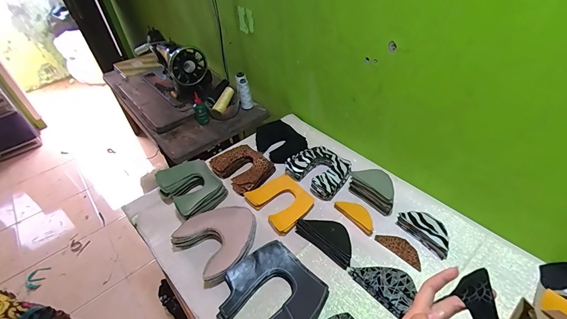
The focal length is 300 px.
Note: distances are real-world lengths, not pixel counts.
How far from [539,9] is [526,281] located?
48.8 centimetres

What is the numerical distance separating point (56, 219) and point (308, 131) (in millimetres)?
1782

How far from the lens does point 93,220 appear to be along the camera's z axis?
5.916ft

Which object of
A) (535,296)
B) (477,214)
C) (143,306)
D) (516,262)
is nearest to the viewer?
(535,296)

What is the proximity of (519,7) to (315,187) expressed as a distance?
0.517 meters

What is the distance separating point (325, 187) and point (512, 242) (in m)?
0.420

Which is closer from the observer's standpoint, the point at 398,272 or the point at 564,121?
the point at 564,121

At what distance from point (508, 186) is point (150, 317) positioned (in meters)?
1.517

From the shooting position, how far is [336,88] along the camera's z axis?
856 millimetres

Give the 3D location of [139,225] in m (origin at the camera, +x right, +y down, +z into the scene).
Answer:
(-0.375, 0.173, 0.773)

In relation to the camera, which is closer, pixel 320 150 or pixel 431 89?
pixel 431 89

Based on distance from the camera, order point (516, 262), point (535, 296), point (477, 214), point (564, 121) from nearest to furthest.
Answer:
1. point (564, 121)
2. point (535, 296)
3. point (516, 262)
4. point (477, 214)

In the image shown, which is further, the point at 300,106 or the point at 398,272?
the point at 300,106

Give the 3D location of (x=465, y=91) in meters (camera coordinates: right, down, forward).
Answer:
(0.360, -0.134, 0.587)

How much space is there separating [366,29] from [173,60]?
0.678m

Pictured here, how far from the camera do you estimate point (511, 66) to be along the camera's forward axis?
50.9 centimetres

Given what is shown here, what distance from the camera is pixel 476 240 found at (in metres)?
0.660

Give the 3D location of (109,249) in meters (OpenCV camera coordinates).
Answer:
(-0.961, 0.495, 1.644)

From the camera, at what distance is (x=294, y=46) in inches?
36.76

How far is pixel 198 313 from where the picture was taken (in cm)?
59.7

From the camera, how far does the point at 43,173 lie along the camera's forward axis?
2295 millimetres

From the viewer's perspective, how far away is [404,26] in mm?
623

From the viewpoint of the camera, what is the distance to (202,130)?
3.573 feet
